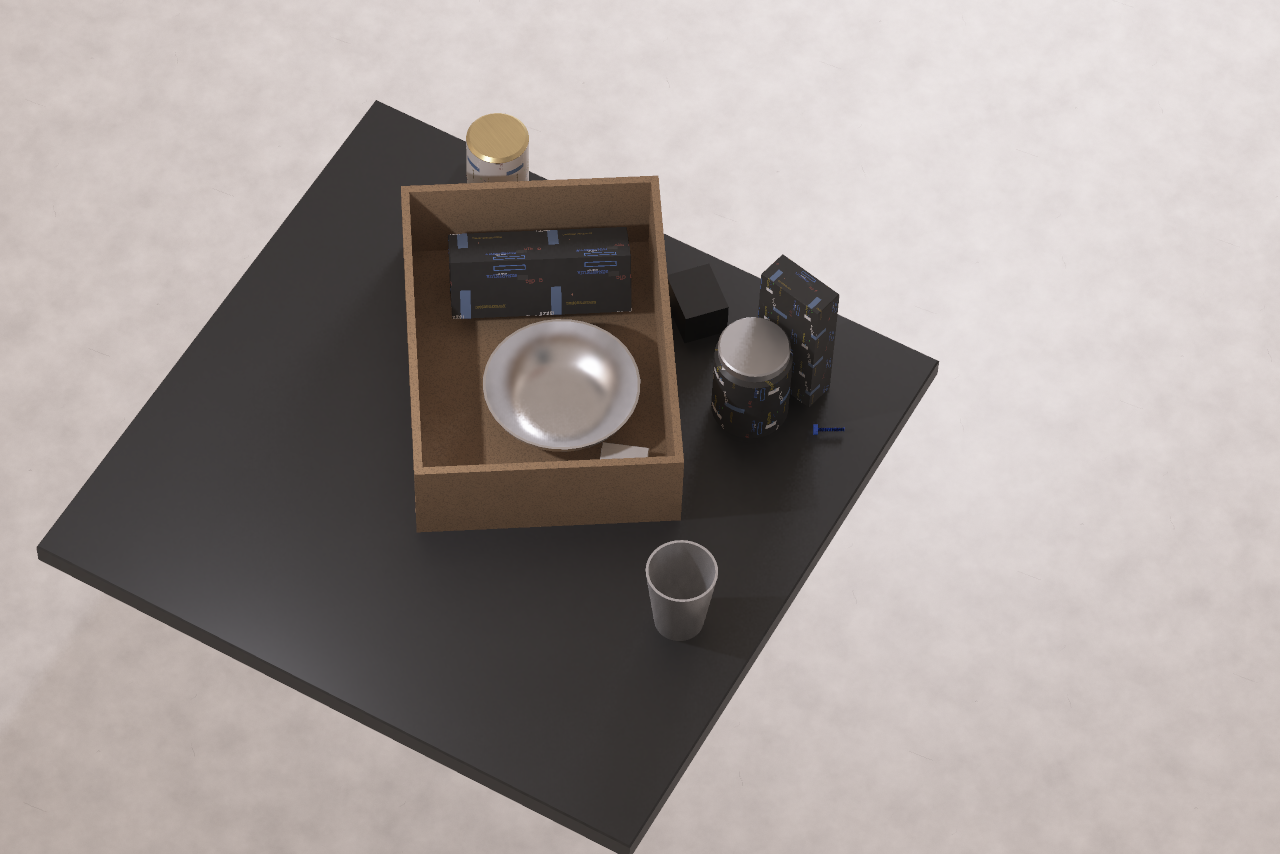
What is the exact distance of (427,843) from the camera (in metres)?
5.573

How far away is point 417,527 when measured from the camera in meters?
4.800

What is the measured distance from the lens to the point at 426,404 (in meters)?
4.902

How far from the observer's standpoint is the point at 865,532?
585.6cm

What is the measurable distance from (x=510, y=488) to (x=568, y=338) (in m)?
0.253

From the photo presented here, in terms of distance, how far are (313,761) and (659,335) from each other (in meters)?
1.017

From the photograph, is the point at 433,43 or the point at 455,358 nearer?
the point at 455,358

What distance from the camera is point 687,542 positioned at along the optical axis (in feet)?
15.377

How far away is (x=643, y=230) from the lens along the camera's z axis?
5.019m

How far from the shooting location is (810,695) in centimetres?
571.0

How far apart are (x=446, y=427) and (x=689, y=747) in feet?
1.639

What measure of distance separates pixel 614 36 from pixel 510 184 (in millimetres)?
1433

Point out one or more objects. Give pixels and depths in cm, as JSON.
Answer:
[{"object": "jar", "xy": [752, 378], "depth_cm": 478.8}, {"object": "bowl", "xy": [561, 385], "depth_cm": 491.6}]

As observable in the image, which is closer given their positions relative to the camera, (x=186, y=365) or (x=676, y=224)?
(x=186, y=365)

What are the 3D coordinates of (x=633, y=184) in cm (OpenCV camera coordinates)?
(-0.8, -28.2, 494.2)

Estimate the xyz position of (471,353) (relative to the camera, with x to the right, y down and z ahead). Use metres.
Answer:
(-0.196, -0.086, 4.943)

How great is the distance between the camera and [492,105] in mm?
6254
